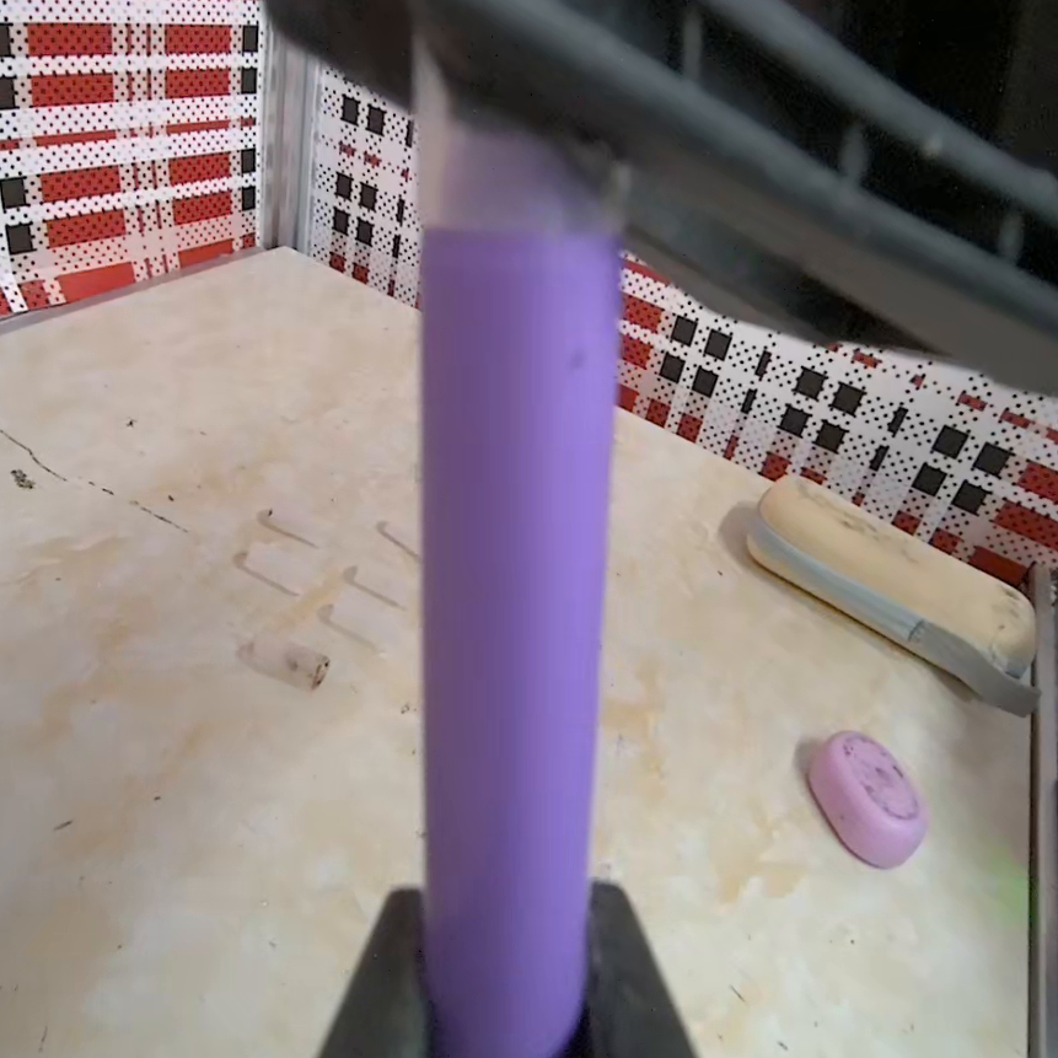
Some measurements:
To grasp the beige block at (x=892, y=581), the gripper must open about 64 millimeters.
